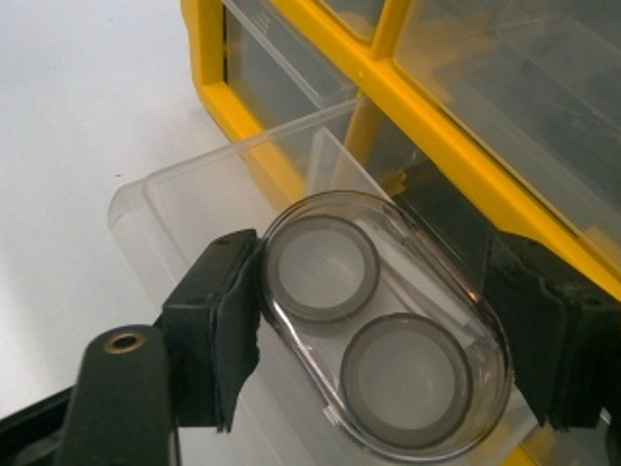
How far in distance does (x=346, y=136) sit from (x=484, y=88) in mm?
59

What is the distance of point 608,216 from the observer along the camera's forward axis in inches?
4.28

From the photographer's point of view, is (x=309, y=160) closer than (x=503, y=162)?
No

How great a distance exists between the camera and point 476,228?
0.150 metres

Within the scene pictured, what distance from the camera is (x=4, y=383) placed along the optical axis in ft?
0.605

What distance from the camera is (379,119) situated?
0.163 metres

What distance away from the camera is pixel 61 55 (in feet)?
0.991

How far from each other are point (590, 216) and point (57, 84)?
1.029ft

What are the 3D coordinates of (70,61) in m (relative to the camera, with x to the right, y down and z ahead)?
(-0.165, -0.119, 0.300)

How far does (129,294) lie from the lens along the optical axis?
0.701 ft

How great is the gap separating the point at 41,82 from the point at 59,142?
5.7 centimetres

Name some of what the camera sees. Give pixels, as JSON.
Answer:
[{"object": "clear plastic drawer", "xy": [216, 191]}, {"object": "clear oval plastic case", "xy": [381, 321]}]

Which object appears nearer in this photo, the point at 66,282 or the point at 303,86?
the point at 303,86

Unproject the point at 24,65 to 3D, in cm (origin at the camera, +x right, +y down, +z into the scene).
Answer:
(-19.0, -11.2, 29.1)

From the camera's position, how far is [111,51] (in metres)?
0.312

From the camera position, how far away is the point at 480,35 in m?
0.119

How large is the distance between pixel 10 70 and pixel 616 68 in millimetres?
336

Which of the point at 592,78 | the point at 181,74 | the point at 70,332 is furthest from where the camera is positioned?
the point at 181,74
